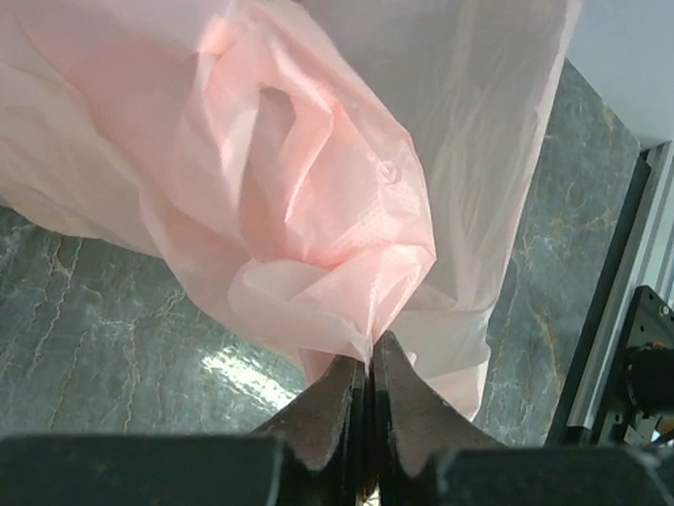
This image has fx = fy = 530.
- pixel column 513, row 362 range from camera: 437 mm.
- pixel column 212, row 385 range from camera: 325 mm.
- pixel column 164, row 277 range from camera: 327 mm.
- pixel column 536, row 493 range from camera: 30 mm.
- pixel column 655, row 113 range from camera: 604 mm.
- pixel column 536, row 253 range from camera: 477 mm.
